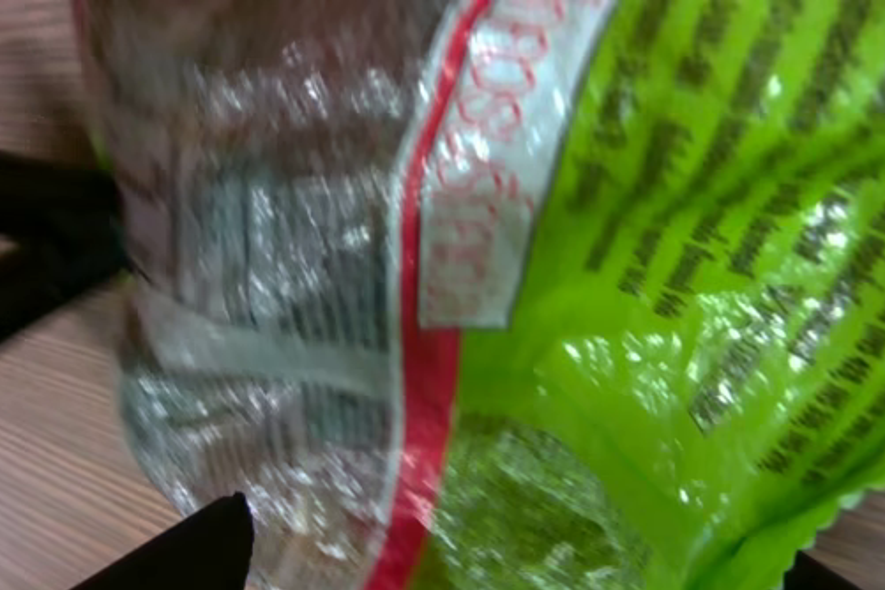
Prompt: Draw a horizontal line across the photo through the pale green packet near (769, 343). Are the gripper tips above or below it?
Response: Below.

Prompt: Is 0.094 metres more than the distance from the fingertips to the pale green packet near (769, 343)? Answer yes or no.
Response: Yes.

